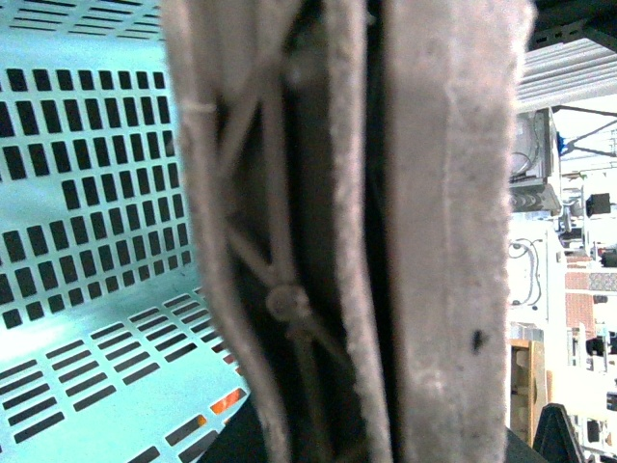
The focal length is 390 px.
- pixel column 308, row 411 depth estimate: 59 mm
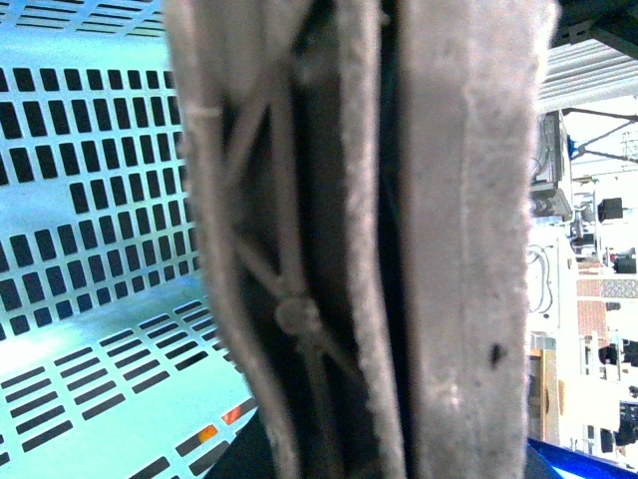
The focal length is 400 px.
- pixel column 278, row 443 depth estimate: 58 mm
